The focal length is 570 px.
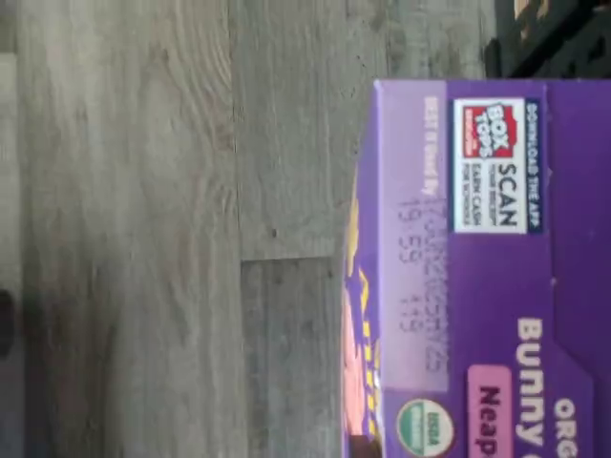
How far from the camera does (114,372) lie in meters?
0.510

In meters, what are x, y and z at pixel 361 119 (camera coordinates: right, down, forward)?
(0.043, -0.108, 0.520)

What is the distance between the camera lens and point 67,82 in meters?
0.524

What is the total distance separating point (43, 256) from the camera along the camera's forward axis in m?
0.517

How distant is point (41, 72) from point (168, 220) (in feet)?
0.582

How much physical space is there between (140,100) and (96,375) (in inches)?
9.76

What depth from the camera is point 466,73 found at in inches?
20.56

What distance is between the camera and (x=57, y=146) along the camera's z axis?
0.522 meters

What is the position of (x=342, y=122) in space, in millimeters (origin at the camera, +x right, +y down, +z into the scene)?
(26, -105, 520)

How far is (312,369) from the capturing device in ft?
1.665

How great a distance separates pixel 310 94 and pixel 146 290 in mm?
229

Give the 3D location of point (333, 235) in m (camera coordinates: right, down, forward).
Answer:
(0.018, -0.004, 0.514)

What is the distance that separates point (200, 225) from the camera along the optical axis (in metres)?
0.517

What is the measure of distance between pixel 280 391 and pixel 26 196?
286 mm

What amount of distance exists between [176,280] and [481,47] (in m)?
0.345

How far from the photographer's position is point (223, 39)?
525 millimetres

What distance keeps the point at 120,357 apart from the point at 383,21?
38.1 cm

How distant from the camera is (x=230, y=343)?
51.0 cm
